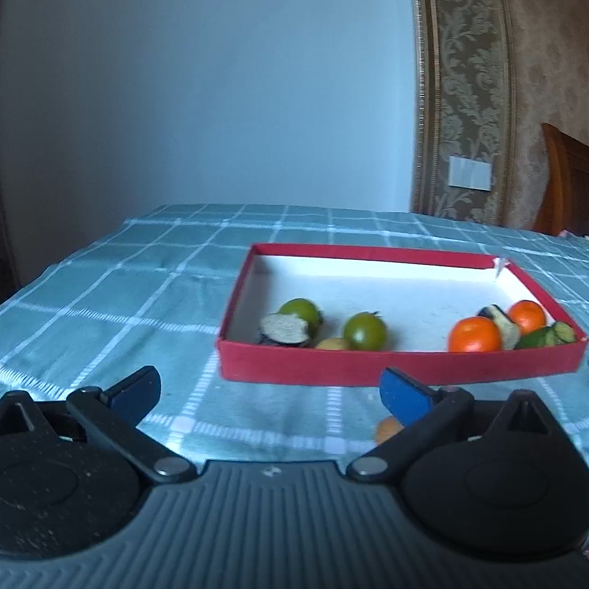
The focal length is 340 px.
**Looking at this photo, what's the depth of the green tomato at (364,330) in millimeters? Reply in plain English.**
Somewhere near 227 mm.

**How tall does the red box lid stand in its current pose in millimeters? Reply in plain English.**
It stands 29 mm high.

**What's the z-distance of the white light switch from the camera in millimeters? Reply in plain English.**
Roughly 844 mm.

